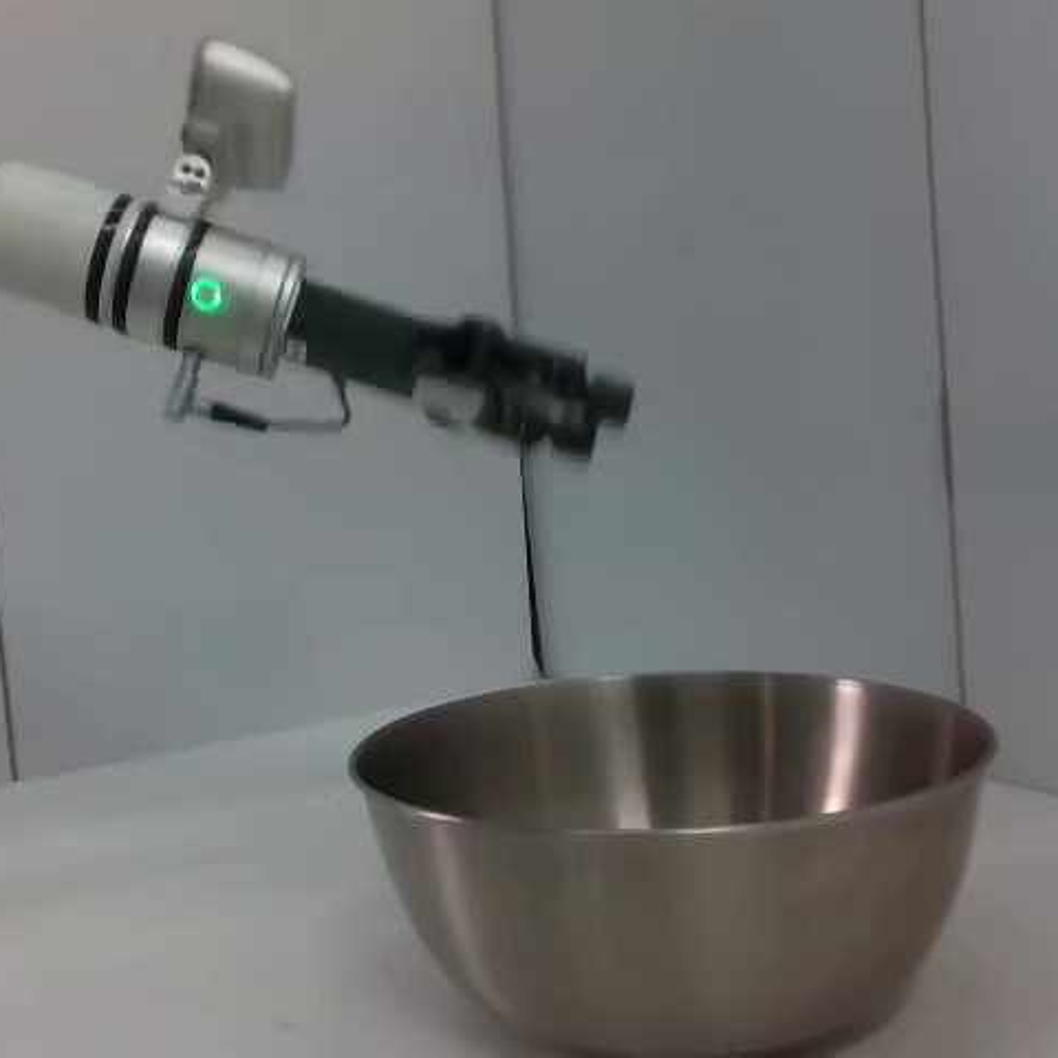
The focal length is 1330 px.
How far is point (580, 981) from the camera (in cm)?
39.9
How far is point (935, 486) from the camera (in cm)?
70.2
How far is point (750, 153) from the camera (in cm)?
78.5
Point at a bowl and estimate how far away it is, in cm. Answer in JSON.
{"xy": [688, 860], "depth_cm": 37.4}
